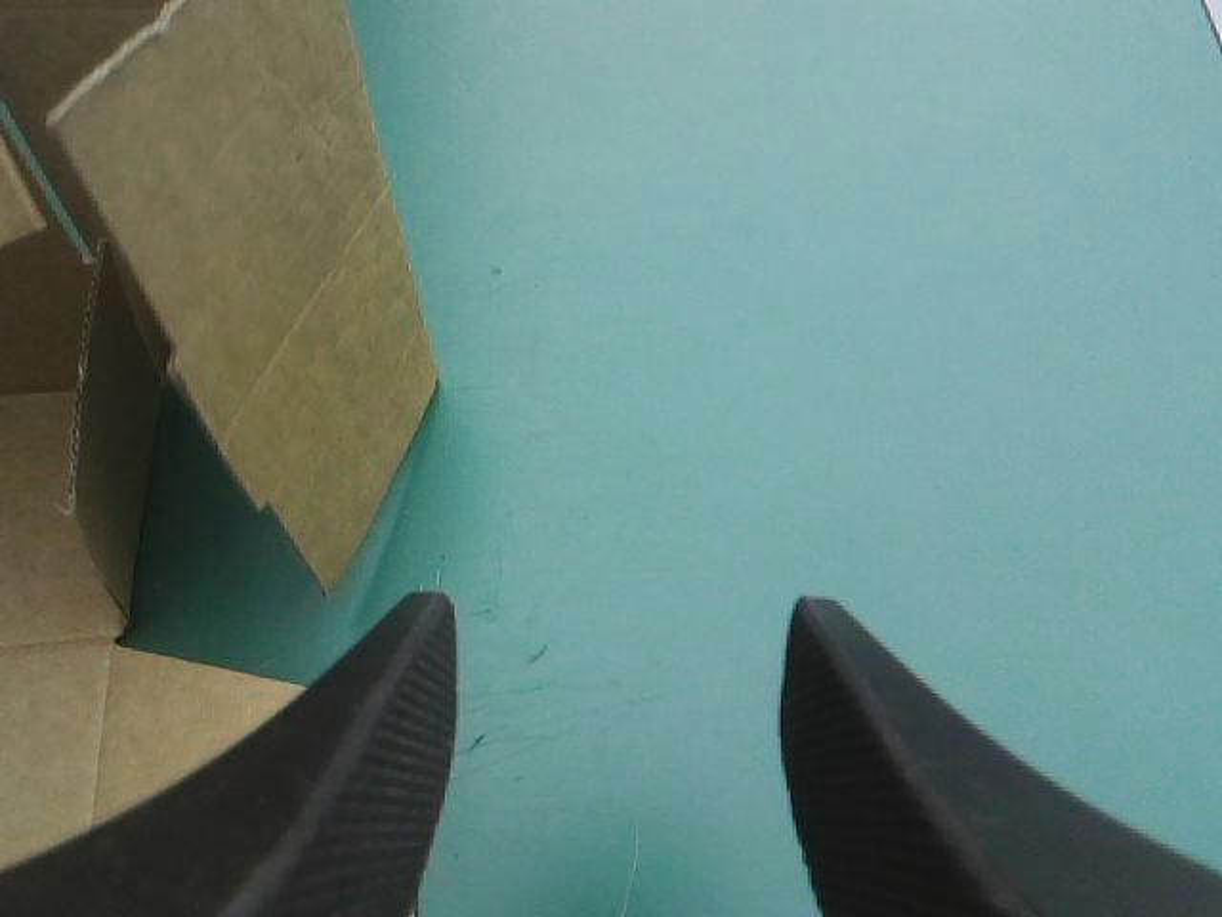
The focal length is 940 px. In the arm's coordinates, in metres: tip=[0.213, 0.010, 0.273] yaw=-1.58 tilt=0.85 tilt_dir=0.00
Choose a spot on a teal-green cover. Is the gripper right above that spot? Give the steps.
Teal-green cover: at (800, 287)
Spot straight below the gripper: (610, 811)
Offset right in the picture ≈ 0.073 m
Offset up in the picture ≈ 0.199 m
Picture right, in the arm's axes = (cos(yaw), sin(yaw)) = (cos(-1.58), sin(-1.58)) = (-0.009, -1.000)
Picture up, in the arm's axes = (-sin(yaw), cos(yaw)) = (1.000, -0.009)
Move = offset right * picture right + offset up * picture up = 0.073 * (-0.009, -1.000) + 0.199 * (1.000, -0.009) = (0.198, -0.075) m
Goal = tip + move = (0.213, 0.010) + (0.198, -0.075) = (0.411, -0.065) m
Distance to move = sqrt(0.198^2 + (-0.075)^2) = 0.212 m
Lined up (within 0.02 m)? 0.212 >= 0.02, so no
